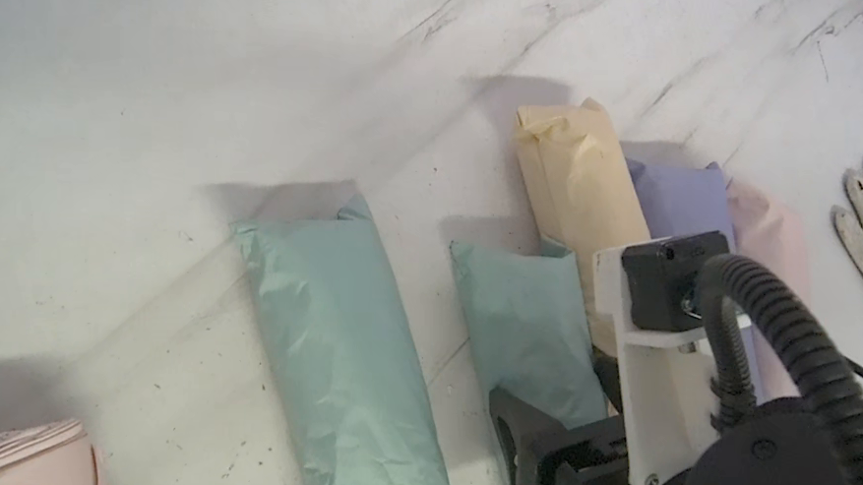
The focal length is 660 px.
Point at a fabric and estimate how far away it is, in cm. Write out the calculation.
Location: (577, 178)
Opposite edges: (548, 237), (638, 206)
Apparent size = √((638 - 548)² + (237 - 206)²) = 95 px
Actual size ≈ 5.5 cm
Depth = focal length × actual size / apparent size = 660 × 5.5 / 95 = 38.2 cm
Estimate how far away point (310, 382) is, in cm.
30.7
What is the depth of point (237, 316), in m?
0.333
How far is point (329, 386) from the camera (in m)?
0.306
